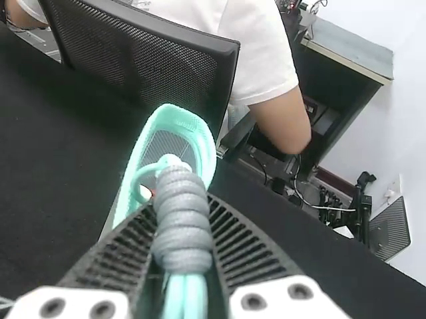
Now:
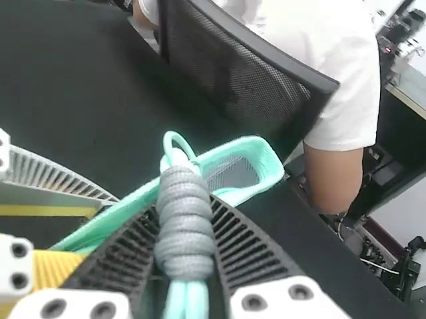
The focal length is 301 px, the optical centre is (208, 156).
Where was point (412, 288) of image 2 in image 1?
[369, 220]
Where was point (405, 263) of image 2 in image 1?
[359, 199]
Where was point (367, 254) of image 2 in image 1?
[325, 200]
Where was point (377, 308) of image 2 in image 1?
[324, 250]
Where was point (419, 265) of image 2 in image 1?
[370, 197]
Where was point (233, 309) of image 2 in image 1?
on the gripper
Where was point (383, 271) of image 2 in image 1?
[341, 212]
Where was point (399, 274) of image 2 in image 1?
[356, 210]
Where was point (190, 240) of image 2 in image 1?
moved
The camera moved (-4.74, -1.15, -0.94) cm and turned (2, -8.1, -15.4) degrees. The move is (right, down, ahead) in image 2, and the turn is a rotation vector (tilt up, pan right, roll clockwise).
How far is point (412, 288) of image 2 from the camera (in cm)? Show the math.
Same point in image 1: (369, 220)
Lens distortion: small
With the camera's turn undone = (369, 220) rotated by (-2, 8.1, 15.4) degrees = (403, 288)
Parallax in x = 403 − 412 = -9 px, too small to triangulate
Depth by eye ≈ 133.6 cm
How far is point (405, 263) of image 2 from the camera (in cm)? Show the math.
Same point in image 1: (359, 199)
Lens distortion: small
With the camera's turn undone = (359, 199) rotated by (-2, 8.1, 15.4) degrees = (397, 262)
Parallax in x = 397 − 405 = -8 px, too small to triangulate
Depth by eye ≈ 147.8 cm
